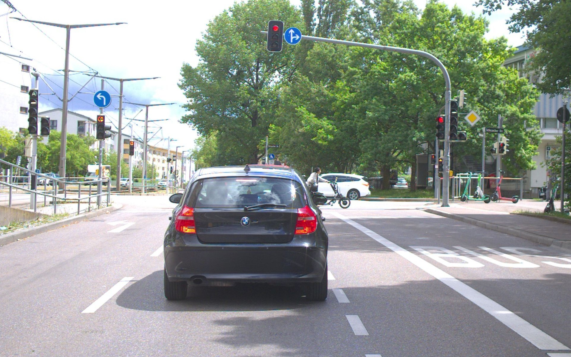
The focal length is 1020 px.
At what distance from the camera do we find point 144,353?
26.3ft

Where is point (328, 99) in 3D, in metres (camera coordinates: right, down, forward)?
(3.03, -5.58, 72.89)

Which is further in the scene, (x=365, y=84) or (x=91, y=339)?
(x=365, y=84)

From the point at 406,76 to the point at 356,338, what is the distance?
58250 mm

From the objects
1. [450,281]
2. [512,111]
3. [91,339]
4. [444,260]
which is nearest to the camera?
[91,339]

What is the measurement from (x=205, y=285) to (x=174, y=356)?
2464mm

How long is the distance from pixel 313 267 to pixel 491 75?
52.8 m

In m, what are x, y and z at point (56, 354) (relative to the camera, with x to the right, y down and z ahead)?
(-1.77, 1.35, 7.88)

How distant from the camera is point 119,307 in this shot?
1036 cm

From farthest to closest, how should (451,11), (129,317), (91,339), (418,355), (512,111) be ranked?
(451,11) → (512,111) → (129,317) → (91,339) → (418,355)

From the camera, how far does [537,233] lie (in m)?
21.1

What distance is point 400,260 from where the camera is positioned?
52.3 feet

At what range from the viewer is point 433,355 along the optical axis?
26.4 feet

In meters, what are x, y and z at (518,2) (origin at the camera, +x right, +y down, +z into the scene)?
(4.99, -3.76, 21.93)

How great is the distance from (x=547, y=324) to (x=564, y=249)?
9223 millimetres

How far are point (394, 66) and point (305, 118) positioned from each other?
39.6 feet

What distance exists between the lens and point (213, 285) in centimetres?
1015

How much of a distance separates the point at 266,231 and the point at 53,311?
2.22 m

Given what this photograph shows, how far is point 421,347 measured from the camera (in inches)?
330

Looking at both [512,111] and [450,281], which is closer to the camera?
[450,281]

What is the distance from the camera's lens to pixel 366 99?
233 feet

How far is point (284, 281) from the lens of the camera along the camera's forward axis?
32.5ft

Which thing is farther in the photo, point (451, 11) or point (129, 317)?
point (451, 11)
